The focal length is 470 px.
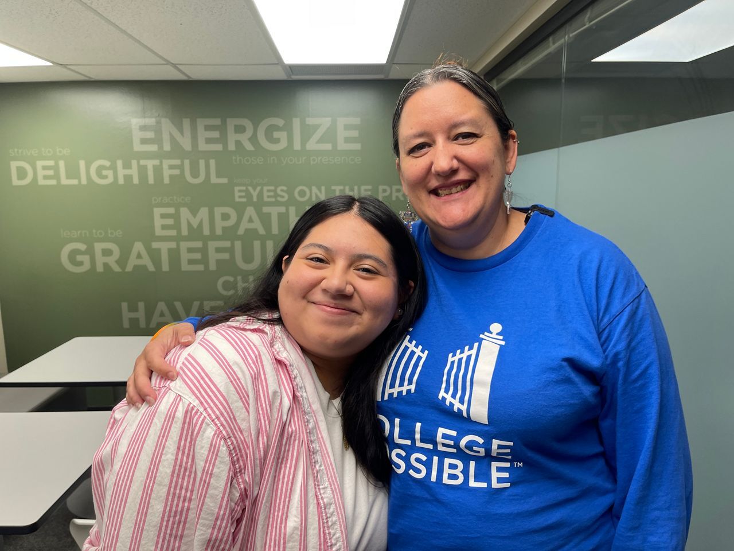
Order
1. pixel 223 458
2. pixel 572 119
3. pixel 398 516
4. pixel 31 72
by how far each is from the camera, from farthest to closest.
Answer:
pixel 31 72, pixel 572 119, pixel 398 516, pixel 223 458

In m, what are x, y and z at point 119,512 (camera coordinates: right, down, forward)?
(-0.46, 0.44, 0.87)

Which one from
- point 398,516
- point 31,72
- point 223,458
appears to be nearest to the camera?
point 223,458

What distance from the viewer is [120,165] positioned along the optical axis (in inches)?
157

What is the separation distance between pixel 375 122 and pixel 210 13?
6.11 ft

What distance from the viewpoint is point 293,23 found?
103 inches

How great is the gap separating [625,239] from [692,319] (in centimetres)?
48

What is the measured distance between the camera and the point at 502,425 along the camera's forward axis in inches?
37.3

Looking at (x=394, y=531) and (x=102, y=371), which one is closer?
(x=394, y=531)

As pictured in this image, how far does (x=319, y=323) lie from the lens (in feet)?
3.49

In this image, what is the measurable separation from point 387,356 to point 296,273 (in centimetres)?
31

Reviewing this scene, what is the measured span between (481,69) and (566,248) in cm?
296

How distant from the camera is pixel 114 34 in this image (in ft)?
9.01

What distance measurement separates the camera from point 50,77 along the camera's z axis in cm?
375

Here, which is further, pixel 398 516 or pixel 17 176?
pixel 17 176

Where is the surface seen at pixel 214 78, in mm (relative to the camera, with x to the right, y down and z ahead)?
(-1248, -1614, 3832)

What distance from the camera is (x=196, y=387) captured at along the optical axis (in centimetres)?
90

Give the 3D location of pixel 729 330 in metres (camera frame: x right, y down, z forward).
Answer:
(1.05, 0.16, 1.35)

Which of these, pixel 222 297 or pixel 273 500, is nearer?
pixel 273 500

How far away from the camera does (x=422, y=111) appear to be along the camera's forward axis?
109 cm

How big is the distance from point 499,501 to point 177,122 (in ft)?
12.9

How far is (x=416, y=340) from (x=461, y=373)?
6.2 inches

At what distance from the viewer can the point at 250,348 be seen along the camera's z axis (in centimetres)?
100
